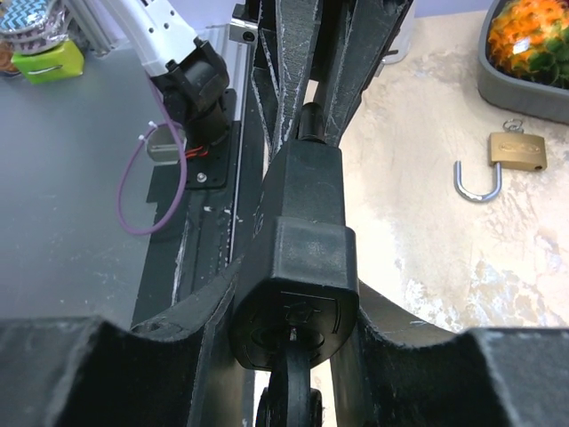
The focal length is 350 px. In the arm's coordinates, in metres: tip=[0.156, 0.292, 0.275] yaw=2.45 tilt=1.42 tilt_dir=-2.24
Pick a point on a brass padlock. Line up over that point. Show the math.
Brass padlock: pixel (520, 151)
Going straight down, the gripper lands at: (288, 260)
Offset right in the image ≈ 0.273 m
Offset up in the image ≈ 0.251 m
Image right, in the arm's axes = (cos(yaw), sin(yaw)) = (cos(2.45), sin(2.45)) = (-0.770, 0.638)
Image up, in the arm's axes = (-sin(yaw), cos(yaw)) = (-0.638, -0.770)
Move = offset right × image right + offset up × image up = 0.273 × (-0.770, 0.638) + 0.251 × (-0.638, -0.770) = (-0.370, -0.019) m
Goal = tip + move = (0.156, 0.292) + (-0.370, -0.019) = (-0.214, 0.273) m
Length of the move = √((-0.370)² + (-0.019)²) = 0.370 m
Lined up before the move (within 0.02 m)? 0.370 ≥ 0.02, so no
